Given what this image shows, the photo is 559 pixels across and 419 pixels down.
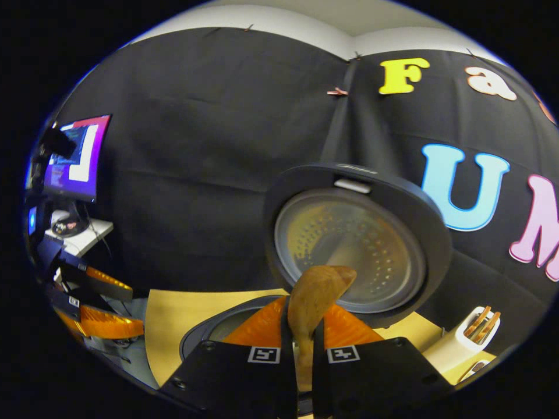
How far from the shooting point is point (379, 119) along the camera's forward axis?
0.665 m

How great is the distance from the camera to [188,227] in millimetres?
747

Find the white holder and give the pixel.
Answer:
[460, 343]

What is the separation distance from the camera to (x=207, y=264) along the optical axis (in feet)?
2.701

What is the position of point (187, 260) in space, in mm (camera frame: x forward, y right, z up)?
(780, -442, -267)

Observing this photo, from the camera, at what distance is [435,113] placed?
44.0 cm

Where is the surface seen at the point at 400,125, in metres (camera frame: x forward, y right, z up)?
(0.586, 0.495, 0.408)

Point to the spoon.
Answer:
[314,302]

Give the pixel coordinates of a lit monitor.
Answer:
(75, 154)

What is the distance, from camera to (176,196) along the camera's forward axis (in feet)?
2.276

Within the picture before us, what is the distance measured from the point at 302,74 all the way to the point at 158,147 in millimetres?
781

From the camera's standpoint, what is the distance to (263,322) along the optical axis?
0.095m

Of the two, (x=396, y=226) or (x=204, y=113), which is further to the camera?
(x=204, y=113)

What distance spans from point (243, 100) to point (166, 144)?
0.381 m

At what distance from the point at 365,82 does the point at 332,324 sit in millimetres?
1120

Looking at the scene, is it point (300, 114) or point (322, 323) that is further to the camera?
point (300, 114)

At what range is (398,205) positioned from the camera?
0.389 feet

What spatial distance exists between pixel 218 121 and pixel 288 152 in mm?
356

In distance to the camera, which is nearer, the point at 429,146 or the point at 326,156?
the point at 429,146

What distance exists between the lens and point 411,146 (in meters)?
0.554
